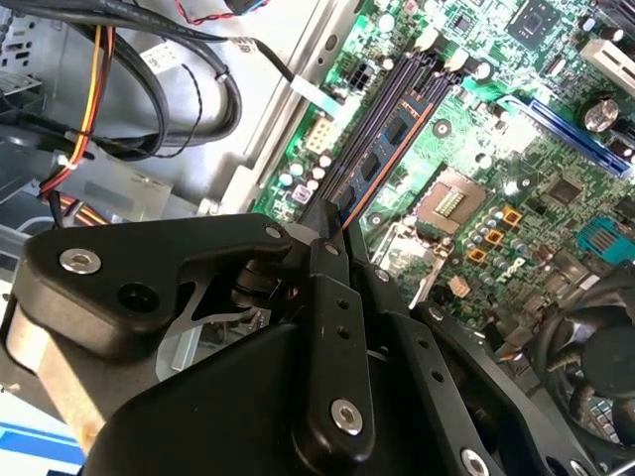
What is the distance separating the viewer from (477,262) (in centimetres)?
30.3

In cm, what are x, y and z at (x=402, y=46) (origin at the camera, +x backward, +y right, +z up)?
(-22.2, 4.9, 10.9)

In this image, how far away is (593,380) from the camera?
0.766 feet

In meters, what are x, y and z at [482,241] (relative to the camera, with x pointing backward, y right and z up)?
(-0.293, 0.124, -0.003)

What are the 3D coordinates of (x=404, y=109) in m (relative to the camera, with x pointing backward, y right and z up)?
(-0.236, 0.053, 0.077)

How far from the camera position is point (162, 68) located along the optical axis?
0.754 feet

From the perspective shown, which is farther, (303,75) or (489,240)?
(489,240)

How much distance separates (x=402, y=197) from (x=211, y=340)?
160 mm

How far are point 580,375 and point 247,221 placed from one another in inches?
9.76

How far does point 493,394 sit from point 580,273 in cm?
23.9

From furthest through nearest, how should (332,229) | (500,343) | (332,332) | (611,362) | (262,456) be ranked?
(500,343)
(611,362)
(332,229)
(332,332)
(262,456)

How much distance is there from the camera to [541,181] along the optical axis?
27.1 centimetres

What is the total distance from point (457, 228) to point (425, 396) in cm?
22.9

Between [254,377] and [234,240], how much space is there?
0.04m

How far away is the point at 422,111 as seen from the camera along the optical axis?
0.24m

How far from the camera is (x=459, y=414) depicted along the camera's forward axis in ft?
0.24

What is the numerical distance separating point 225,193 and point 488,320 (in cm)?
24.1

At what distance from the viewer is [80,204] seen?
0.22 m

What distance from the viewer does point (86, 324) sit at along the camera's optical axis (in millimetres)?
62

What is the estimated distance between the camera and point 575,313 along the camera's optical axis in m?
0.26

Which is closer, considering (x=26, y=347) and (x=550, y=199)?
(x=26, y=347)

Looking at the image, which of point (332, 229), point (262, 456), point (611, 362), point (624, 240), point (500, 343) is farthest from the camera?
point (500, 343)

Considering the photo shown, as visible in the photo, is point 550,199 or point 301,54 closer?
point 301,54
